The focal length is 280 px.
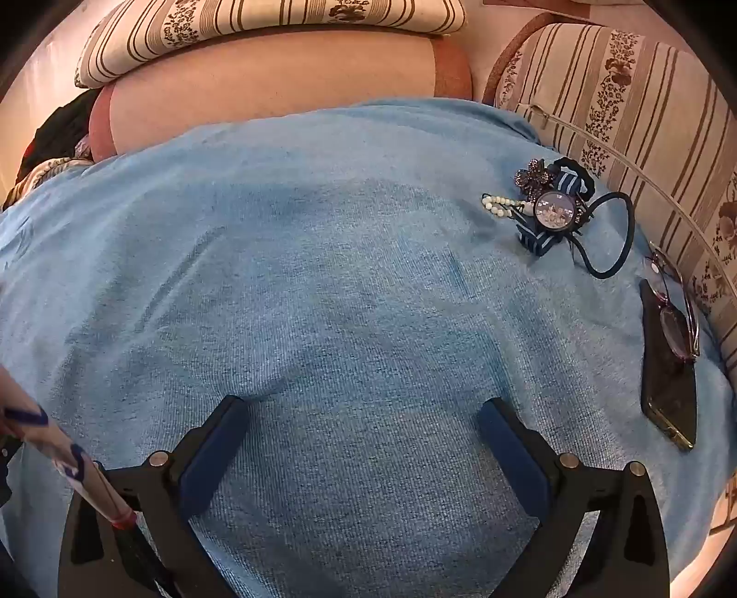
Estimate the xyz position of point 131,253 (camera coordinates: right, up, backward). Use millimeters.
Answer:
(-165, 46, -146)

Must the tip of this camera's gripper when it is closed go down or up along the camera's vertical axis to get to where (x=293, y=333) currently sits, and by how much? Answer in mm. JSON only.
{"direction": "up", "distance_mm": 30}

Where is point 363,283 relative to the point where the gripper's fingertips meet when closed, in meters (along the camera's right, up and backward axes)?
(-0.001, 0.054, -0.013)

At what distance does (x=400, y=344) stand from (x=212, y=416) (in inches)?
3.21

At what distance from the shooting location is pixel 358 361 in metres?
0.12

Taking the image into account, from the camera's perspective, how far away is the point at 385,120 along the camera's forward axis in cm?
30.6

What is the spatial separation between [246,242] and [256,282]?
0.04m

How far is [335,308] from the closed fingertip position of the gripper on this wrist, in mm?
44

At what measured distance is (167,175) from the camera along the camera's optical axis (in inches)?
8.18

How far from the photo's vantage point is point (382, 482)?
89 millimetres

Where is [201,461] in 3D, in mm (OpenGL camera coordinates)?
(-47, -42, -65)

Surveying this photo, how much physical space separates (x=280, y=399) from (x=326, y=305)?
0.05 m

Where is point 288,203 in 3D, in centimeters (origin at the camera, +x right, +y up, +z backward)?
(-5.3, 8.1, -18.4)

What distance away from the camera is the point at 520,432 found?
77mm

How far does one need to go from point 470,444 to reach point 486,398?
21mm

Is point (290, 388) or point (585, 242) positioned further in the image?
point (585, 242)

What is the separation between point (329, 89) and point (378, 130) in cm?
20.5

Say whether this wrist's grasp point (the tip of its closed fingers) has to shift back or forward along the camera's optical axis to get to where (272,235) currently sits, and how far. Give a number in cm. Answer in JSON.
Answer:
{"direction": "forward", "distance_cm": 3.4}

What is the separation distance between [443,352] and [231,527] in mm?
113

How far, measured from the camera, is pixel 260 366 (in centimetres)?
11.4

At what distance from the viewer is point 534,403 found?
0.335 ft

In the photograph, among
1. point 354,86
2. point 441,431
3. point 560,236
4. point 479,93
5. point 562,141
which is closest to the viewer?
point 441,431

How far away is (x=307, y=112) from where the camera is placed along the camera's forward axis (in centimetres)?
35.0

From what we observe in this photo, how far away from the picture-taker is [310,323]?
128mm

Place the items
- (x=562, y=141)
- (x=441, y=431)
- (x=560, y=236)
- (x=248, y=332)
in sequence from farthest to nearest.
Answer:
1. (x=562, y=141)
2. (x=560, y=236)
3. (x=248, y=332)
4. (x=441, y=431)

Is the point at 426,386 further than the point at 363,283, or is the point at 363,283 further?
the point at 363,283

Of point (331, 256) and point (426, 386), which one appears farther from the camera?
point (331, 256)
